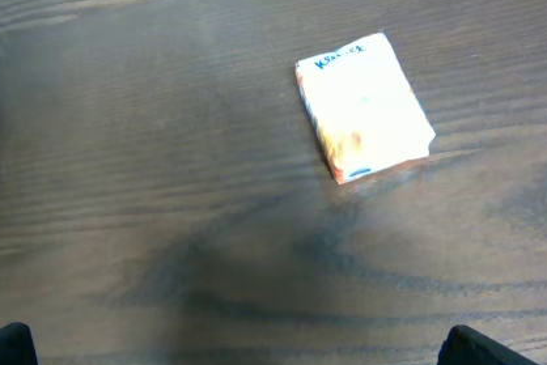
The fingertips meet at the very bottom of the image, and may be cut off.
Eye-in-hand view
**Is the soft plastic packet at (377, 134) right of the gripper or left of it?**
Right.

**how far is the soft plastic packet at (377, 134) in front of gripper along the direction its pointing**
The soft plastic packet at (377, 134) is 5.7 in ahead.

